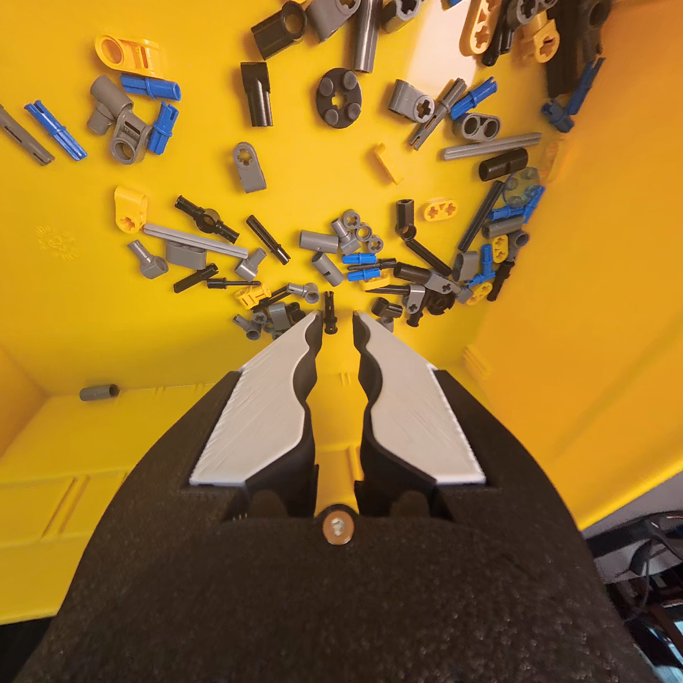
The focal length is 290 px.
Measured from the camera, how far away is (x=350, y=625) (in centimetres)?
4.1

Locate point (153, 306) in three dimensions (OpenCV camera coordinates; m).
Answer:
(-0.091, -0.017, 0.139)

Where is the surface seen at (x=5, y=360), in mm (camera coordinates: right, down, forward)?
(-170, 9, 145)

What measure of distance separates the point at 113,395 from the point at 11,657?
2.989ft

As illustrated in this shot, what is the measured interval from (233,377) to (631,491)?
150mm

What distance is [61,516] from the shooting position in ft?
0.420

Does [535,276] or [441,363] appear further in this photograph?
[441,363]

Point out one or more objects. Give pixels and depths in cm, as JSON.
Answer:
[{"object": "grey sleeve", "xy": [99, 392], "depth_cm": 16.2}, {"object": "yellow bin", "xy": [576, 332], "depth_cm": 12.1}, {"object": "round black studded plate", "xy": [338, 97], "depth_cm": 9.7}, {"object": "long grey axle", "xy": [195, 241], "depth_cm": 11.7}, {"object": "yellow connector", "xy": [127, 55], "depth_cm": 8.1}, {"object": "short black pin", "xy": [330, 312], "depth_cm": 14.9}]

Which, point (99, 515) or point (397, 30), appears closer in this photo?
point (397, 30)

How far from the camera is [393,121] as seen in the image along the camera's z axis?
104mm

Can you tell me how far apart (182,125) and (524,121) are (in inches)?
4.94

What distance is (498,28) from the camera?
3.52 inches

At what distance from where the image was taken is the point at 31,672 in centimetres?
4.0

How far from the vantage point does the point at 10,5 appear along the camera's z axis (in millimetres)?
77

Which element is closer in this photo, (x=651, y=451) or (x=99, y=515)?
(x=651, y=451)

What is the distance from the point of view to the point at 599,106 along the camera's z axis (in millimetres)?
102

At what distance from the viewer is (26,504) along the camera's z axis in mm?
131

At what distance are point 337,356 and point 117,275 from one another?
116 millimetres
